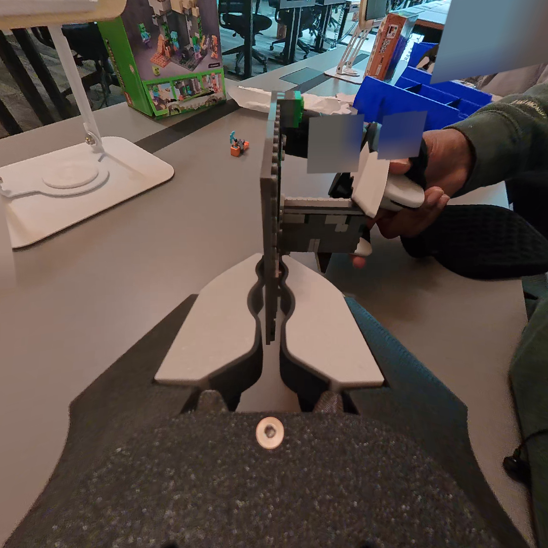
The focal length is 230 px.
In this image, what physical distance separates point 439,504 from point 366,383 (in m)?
0.026

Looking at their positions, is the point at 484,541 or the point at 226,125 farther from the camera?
the point at 226,125

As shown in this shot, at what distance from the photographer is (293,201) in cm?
16.3

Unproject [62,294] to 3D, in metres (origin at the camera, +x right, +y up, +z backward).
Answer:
(-0.202, -0.020, -0.220)

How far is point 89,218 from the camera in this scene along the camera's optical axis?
0.282m

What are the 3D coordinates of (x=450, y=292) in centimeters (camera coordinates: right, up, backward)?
(20.9, -2.3, -27.3)

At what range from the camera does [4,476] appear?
5.68 inches

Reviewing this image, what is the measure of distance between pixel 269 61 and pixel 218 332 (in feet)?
15.032

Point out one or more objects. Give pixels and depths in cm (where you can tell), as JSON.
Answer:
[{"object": "dark grey baseplate", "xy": [268, 207], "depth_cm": 8.4}, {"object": "black mesh chair", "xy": [474, 237]}, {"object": "grey table", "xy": [118, 281], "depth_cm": 23.4}, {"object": "green set box", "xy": [172, 59], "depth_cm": 42.0}, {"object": "grey brick wall", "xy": [323, 228], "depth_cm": 17.4}]

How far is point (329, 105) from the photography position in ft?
1.600

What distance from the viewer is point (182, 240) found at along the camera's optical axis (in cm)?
27.7

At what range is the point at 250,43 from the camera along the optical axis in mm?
2598

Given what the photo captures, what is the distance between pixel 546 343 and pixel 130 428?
292 millimetres

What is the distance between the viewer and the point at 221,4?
8.596ft

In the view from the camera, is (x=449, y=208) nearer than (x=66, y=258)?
No

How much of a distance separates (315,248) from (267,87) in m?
0.805

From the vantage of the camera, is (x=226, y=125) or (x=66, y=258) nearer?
(x=66, y=258)

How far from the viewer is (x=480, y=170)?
236mm
